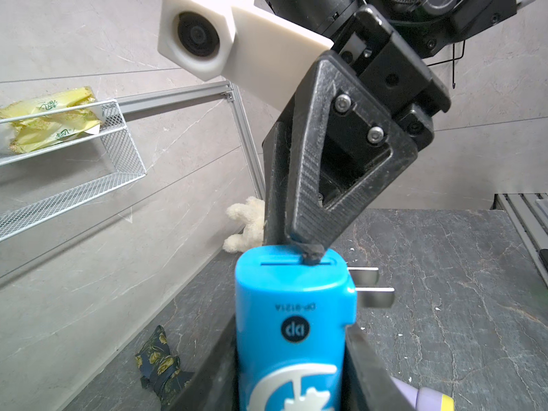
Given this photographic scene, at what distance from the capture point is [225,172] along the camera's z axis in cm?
79.4

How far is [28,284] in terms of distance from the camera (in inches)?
16.62

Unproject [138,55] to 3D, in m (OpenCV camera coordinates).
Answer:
(-0.321, -0.337, 0.562)

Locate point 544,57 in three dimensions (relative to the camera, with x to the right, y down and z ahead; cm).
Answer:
(56.7, -28.9, 42.5)

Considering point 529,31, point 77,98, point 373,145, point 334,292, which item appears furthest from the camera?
point 529,31

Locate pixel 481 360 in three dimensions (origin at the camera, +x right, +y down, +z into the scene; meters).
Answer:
(0.280, 0.196, 0.297)

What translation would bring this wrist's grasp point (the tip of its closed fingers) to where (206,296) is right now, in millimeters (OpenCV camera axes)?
(-165, 152, 468)

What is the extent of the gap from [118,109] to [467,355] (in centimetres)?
65.3

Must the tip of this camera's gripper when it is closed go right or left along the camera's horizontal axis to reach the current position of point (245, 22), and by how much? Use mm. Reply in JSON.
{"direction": "left", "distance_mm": 21}

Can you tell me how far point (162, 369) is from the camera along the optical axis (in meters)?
0.39

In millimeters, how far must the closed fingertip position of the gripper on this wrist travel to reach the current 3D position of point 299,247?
37

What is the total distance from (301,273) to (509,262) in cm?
55.0

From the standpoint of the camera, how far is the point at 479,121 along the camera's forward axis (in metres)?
0.52

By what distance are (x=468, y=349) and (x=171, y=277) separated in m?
0.62

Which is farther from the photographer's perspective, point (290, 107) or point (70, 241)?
point (70, 241)

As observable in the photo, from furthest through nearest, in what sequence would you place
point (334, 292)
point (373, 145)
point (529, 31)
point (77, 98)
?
point (529, 31) → point (77, 98) → point (373, 145) → point (334, 292)

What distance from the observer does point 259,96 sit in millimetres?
141

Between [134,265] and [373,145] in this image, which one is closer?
[373,145]

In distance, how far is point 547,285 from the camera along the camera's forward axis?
0.35 m

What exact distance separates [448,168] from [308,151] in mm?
704

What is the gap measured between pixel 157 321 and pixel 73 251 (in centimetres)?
21.3

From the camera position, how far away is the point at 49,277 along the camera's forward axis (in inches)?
17.41

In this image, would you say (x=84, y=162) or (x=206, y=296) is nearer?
(x=84, y=162)

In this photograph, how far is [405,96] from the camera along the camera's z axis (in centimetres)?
10.3

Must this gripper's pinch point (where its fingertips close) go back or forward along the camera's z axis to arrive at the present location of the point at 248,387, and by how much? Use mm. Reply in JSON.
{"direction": "back", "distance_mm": 29}

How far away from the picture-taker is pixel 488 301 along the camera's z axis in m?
0.36

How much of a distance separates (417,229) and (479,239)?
0.396 ft
